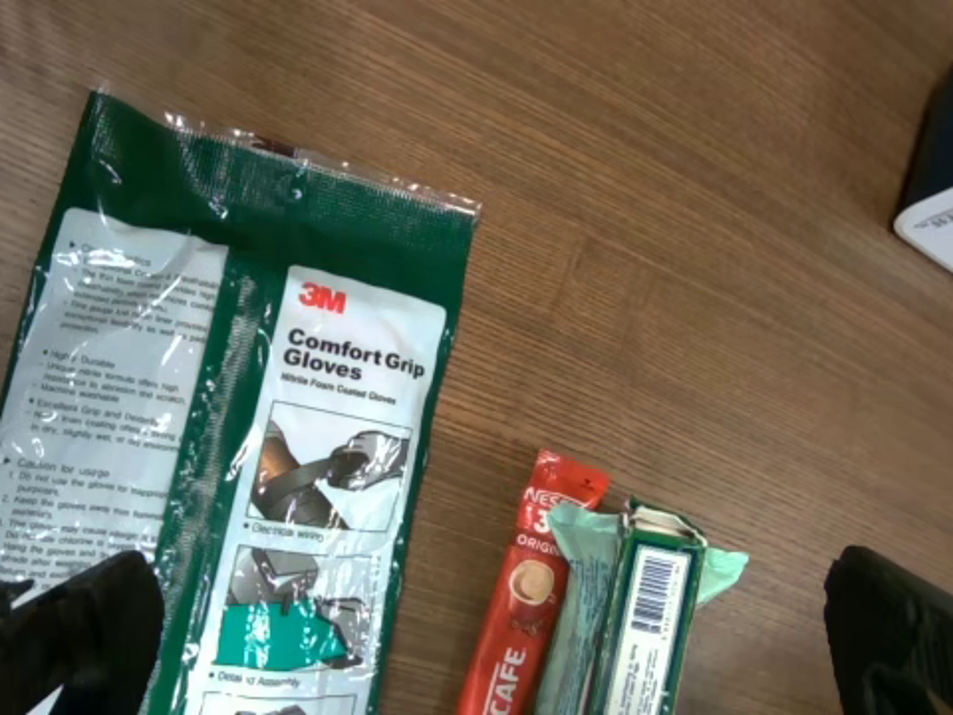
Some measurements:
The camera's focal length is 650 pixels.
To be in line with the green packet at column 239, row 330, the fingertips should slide 8.6 cm left.
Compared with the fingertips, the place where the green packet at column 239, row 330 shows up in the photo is higher.
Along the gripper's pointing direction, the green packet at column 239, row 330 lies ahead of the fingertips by 12.6 cm.
